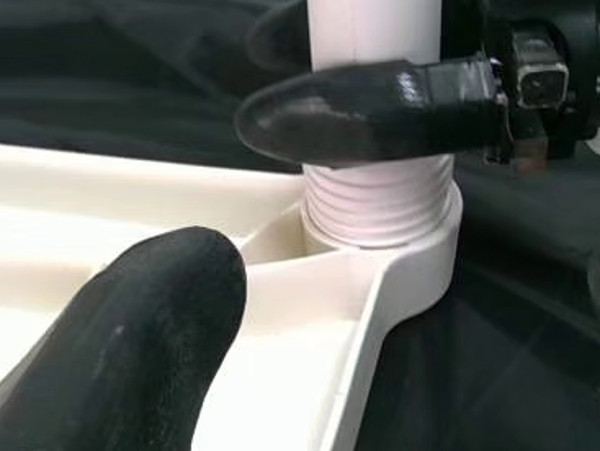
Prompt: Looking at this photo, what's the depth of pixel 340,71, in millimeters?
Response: Roughly 177 mm.

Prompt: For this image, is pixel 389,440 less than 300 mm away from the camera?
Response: yes

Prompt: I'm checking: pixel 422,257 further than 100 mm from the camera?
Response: yes

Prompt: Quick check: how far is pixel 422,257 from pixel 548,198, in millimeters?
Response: The distance is about 88 mm.

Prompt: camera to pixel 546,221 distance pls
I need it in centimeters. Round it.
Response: Roughly 26 cm.

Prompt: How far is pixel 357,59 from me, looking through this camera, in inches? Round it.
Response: Around 7 in.

